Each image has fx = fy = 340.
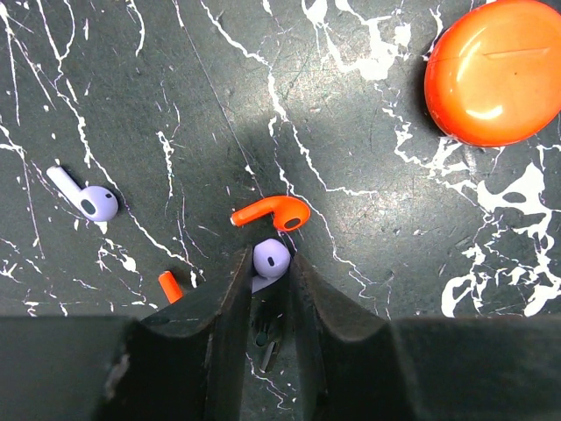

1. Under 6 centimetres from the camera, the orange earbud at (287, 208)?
no
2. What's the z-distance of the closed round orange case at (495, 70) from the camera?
11.3 centimetres
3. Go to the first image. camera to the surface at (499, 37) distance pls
11.1 centimetres
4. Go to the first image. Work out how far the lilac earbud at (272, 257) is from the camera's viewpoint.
13.9 centimetres
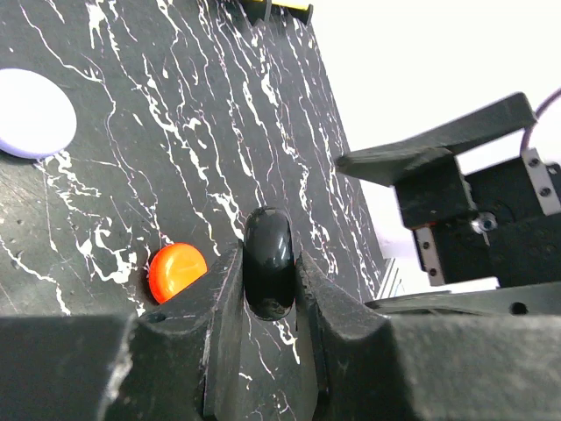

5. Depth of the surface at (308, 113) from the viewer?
54.1 centimetres
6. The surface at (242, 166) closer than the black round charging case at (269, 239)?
no
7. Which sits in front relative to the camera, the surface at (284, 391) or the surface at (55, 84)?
the surface at (55, 84)
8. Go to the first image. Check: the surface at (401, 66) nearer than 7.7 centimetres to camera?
no
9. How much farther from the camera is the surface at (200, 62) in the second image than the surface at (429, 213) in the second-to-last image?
19.6 centimetres
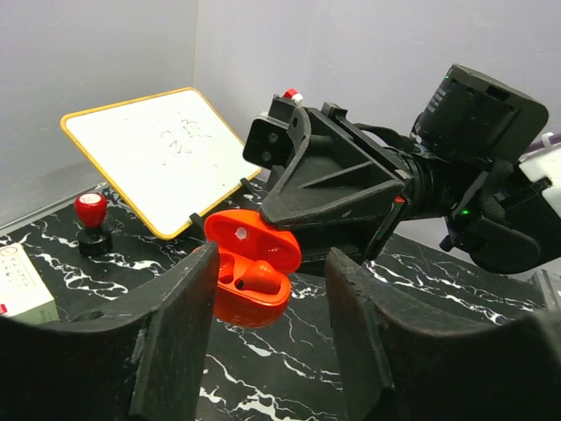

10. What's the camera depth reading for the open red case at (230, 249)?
16.1 centimetres
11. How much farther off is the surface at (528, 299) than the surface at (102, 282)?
12.4 centimetres
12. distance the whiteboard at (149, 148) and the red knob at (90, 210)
14.2 centimetres
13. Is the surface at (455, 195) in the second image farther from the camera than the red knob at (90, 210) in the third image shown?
no
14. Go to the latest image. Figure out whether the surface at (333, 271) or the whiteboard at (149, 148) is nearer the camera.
the surface at (333, 271)
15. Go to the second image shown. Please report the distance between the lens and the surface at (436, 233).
25.4 centimetres
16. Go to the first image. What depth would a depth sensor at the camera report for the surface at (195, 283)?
15.5 centimetres
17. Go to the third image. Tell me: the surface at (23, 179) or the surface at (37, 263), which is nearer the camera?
the surface at (37, 263)
